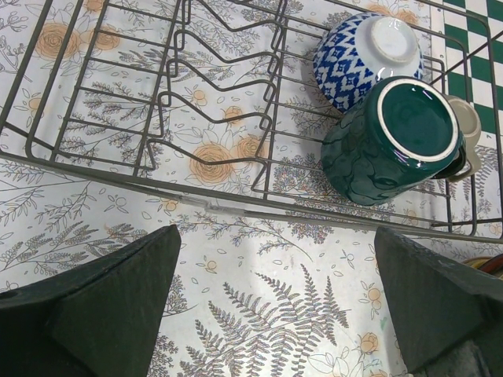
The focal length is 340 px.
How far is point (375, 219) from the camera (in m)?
0.34
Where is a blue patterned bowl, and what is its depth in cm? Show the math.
Position in the image: (368, 50)
Edge pixels: (315, 78), (415, 35)
Size in the image = sqrt((415 - 315)**2 + (78 - 35)**2) = 109 px
True size ~ 9.9 cm
Depth = focal length * true size / size in the image = 340 * 9.9 / 109 = 30.9 cm
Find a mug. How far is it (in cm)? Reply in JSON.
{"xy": [394, 141], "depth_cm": 23.8}
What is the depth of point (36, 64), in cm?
30.0
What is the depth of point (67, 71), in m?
0.30
